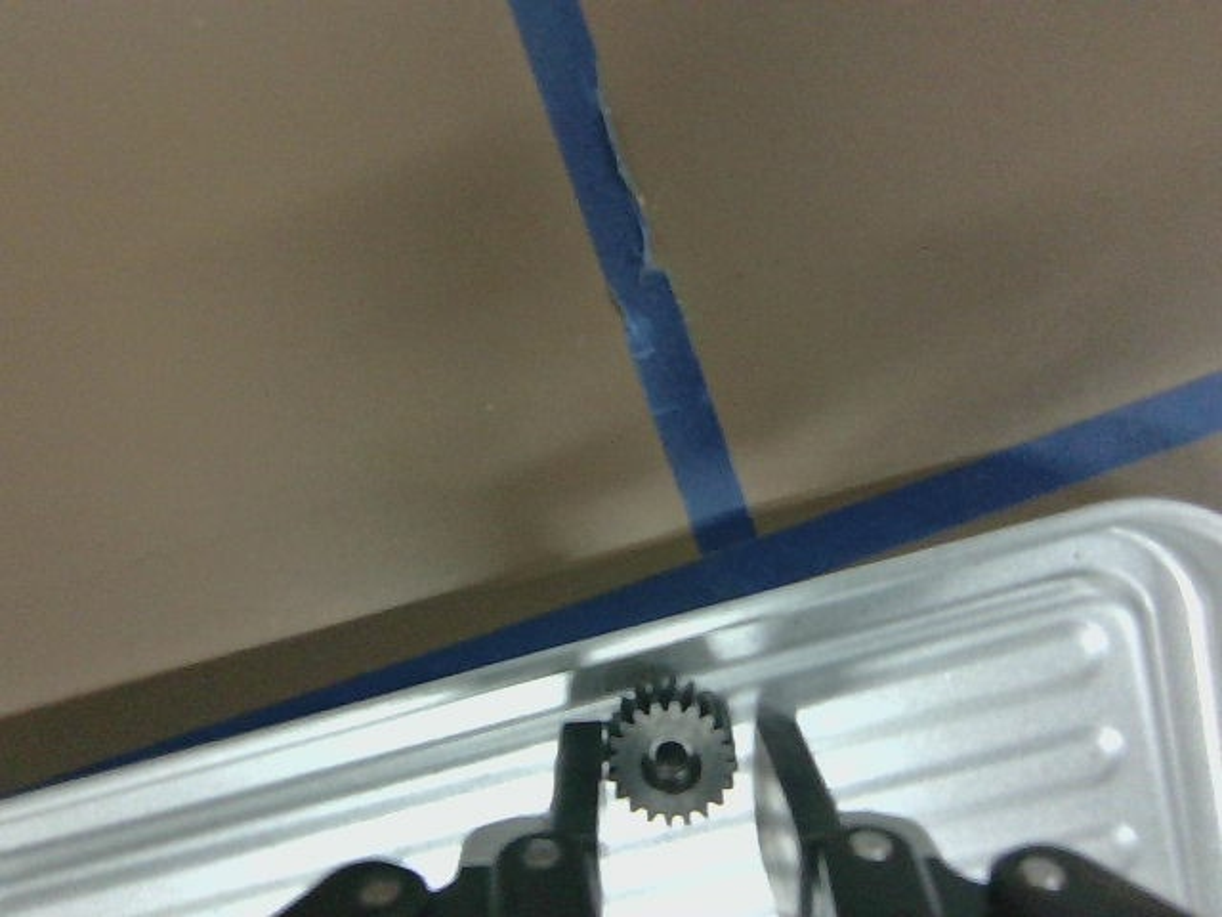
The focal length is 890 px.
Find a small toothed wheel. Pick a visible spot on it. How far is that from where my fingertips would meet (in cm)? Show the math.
Where the fingertips would meet: at (680, 778), depth ≈ 16.0 cm
Small toothed wheel: at (673, 759), depth ≈ 14.6 cm
Forward = object depth - fingertip depth = 14.6 - 16.0 = -1.4 cm
Right of the fingertips ≈ -0.2 cm
Down from the fingertips ≈ -0.8 cm
Distance = sqrt(forward^2 + right^2 + down^2) = sqrt((-1.4)^2 + (-0.2)^2 + (-0.8)^2) = 1.6 cm
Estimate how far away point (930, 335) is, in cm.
14.4
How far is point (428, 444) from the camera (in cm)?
14.8
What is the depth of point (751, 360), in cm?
14.5
